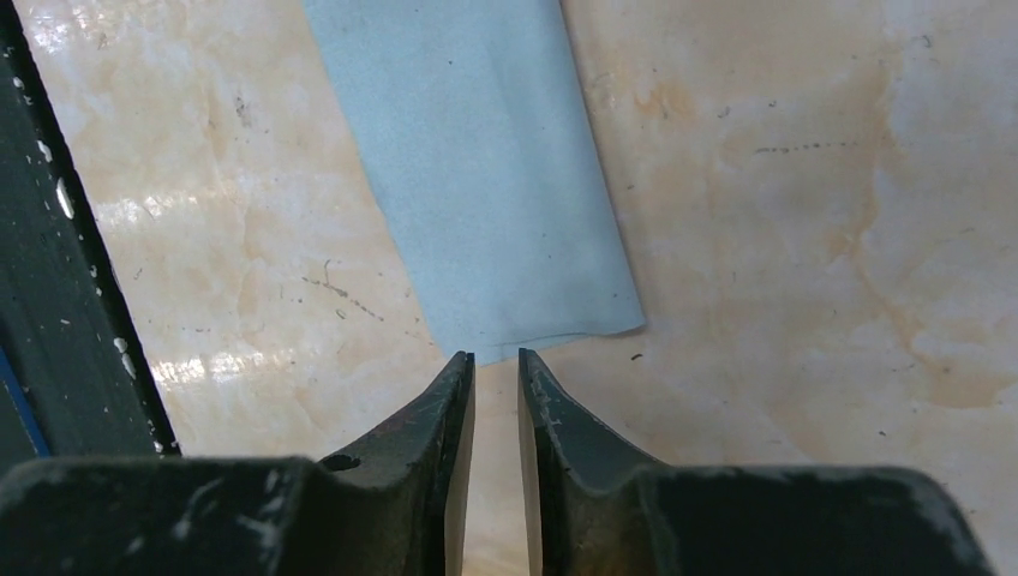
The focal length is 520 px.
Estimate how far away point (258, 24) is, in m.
0.16
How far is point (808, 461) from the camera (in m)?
0.16
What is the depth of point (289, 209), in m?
0.17
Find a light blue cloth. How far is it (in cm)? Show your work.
Position in the image: (450, 71)
Edges: (372, 190), (589, 132)
Span in the image = √((589 - 372)² + (190 - 132)²) = 225 px
Actual span ≈ 7.0 cm
Depth = focal length × actual span / span in the image = 520 × 7.0 / 225 = 16.2 cm
